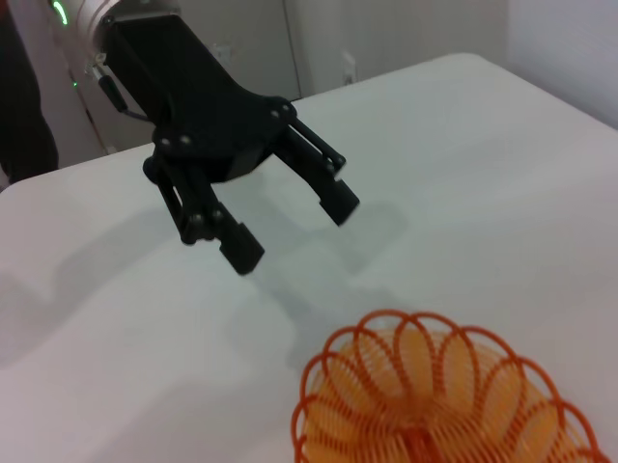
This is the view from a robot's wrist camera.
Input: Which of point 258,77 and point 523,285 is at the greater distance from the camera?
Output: Of the pair point 258,77 and point 523,285, the one farther out is point 258,77.
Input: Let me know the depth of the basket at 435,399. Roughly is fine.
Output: In this image, the depth of the basket at 435,399 is roughly 34 centimeters.
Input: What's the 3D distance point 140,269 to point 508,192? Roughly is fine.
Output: Point 140,269 and point 508,192 are 33 centimeters apart.
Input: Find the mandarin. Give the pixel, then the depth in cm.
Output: I don't see the mandarin anywhere in the frame.
